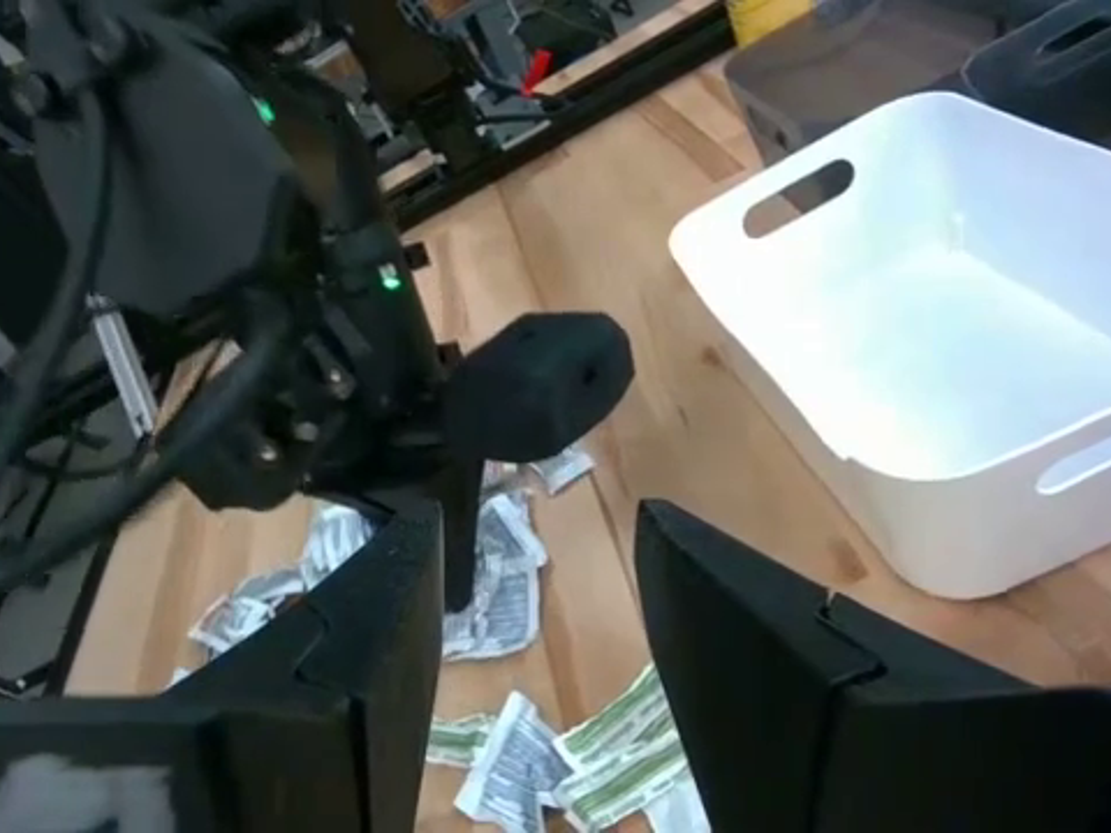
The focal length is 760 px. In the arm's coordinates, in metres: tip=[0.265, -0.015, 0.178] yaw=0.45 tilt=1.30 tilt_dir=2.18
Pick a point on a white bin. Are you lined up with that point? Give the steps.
White bin: pixel (975, 315)
Going straight down, the gripper lands: below the picture
Error right in the picture ~ 0.136 m
Error up in the picture ~ 0.217 m
Picture right, in the arm's axes = (cos(yaw), sin(yaw)) = (cos(0.45), sin(0.45)) = (0.900, 0.435)
Picture up, in the arm's axes = (-sin(yaw), cos(yaw)) = (-0.435, 0.900)
Move = error right * picture right + error up * picture up = 0.136 * (0.900, 0.435) + 0.217 * (-0.435, 0.900) = (0.028, 0.254) m
Goal = tip + move = (0.265, -0.015) + (0.028, 0.254) = (0.293, 0.239) m
Distance to move = sqrt(0.028**2 + 0.254**2) = 0.256 m
Lined up (within 0.02 m)? 0.256 >= 0.02, so no
